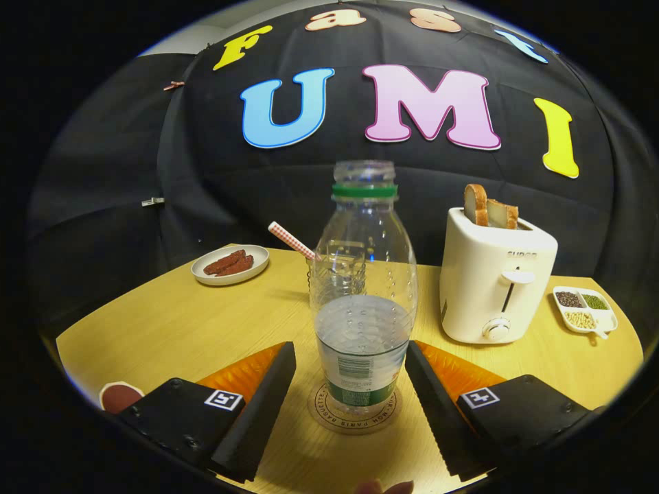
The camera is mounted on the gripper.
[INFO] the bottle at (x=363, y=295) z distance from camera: 3.7 inches
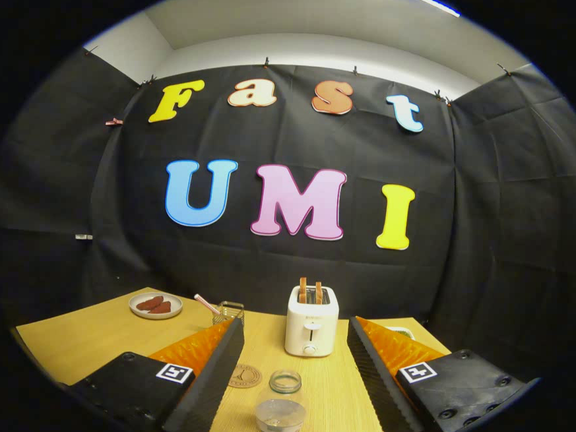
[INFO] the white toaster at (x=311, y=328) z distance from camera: 15.4 inches
